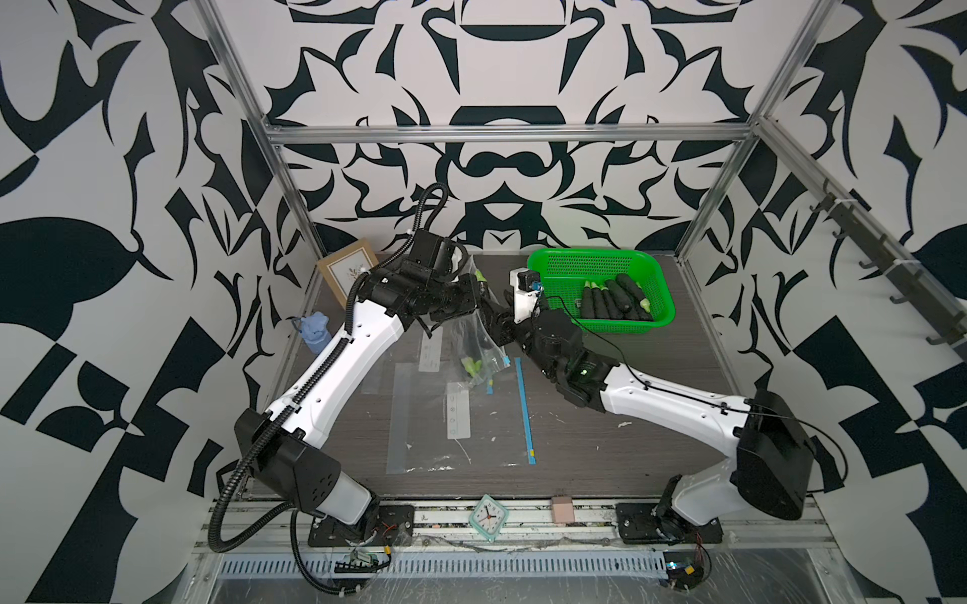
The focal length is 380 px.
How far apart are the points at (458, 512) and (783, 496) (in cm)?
56.8
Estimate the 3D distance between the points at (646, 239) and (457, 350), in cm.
74.5
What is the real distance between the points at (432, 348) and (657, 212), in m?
0.781
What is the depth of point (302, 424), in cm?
41.7
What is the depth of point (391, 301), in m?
0.504
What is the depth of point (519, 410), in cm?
90.6
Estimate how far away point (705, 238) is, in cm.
116.7
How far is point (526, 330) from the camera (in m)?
0.658
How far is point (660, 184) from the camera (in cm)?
107.9
